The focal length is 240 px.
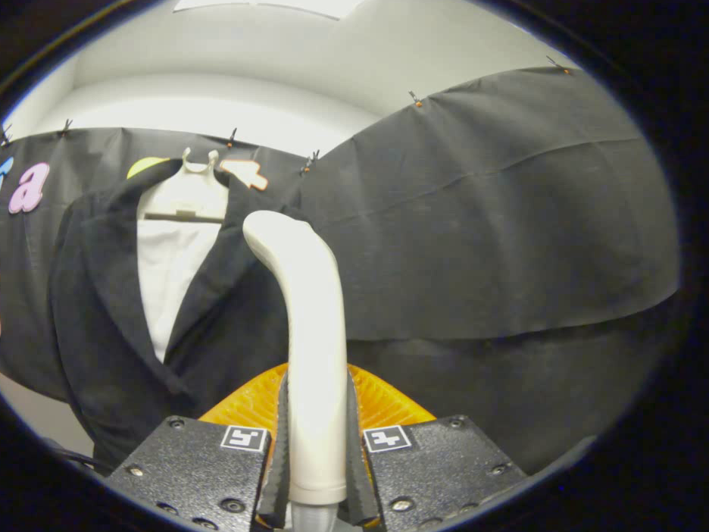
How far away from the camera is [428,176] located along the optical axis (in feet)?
1.80

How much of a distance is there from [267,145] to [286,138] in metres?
0.19

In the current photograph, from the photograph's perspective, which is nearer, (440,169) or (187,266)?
(187,266)

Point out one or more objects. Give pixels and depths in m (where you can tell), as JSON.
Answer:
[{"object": "pale hanger", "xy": [186, 195]}, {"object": "black cloth wall", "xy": [498, 219], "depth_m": 0.417}, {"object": "dark jacket", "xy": [110, 325]}, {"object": "white shirt", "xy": [168, 276], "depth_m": 0.227}, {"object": "white ceiling", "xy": [255, 60]}, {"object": "garment steamer", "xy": [308, 331]}]

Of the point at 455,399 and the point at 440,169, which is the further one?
the point at 440,169

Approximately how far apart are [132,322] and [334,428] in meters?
0.24

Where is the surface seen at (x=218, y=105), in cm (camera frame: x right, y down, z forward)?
(-74.7, -109.7, 94.6)

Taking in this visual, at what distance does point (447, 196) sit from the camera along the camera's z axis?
0.51 metres

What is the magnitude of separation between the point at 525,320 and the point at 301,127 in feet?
5.27

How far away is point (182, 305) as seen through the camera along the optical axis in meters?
0.22

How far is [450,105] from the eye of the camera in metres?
0.48

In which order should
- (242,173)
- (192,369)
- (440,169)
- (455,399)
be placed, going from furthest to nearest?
1. (242,173)
2. (440,169)
3. (455,399)
4. (192,369)

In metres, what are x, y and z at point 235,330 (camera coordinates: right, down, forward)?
(-0.136, 0.086, 0.250)

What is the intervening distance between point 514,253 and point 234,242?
46.8 centimetres

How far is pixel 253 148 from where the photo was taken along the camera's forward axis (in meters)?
0.91

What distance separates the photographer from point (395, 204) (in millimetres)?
627

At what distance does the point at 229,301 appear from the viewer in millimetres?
256

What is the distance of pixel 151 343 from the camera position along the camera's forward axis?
6.91 inches
